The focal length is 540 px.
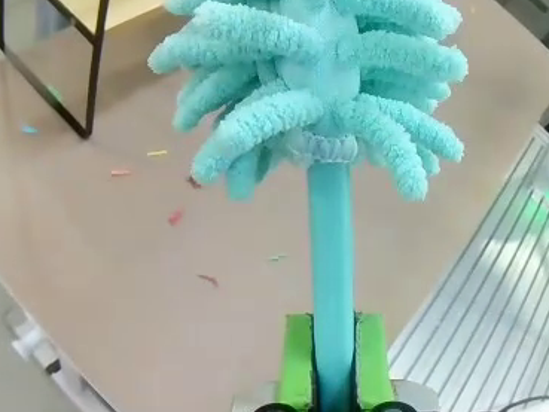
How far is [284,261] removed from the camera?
62.0 centimetres

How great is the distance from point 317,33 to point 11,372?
4.696 feet

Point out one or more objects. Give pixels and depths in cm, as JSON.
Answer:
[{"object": "fluffy teal duster", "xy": [313, 12], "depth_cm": 9.7}]

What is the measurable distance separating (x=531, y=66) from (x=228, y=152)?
1.164 meters

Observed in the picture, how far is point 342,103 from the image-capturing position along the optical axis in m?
0.103

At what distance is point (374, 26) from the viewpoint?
102 millimetres

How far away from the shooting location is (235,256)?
1.973 feet

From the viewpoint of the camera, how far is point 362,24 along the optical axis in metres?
0.102

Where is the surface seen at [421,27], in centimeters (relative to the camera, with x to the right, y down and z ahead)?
(2.9, -3.6, 10.0)

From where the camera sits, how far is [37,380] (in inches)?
50.10

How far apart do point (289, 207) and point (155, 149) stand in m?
0.178

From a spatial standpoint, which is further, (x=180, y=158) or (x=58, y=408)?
(x=58, y=408)

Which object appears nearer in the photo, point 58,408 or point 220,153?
point 220,153

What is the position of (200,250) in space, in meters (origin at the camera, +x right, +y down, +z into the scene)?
(-0.083, 0.049, 0.591)

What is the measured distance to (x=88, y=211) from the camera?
1.864 ft

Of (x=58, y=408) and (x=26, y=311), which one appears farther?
(x=58, y=408)

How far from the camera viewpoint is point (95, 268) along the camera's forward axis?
539 mm

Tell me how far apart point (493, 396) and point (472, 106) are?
1.649ft
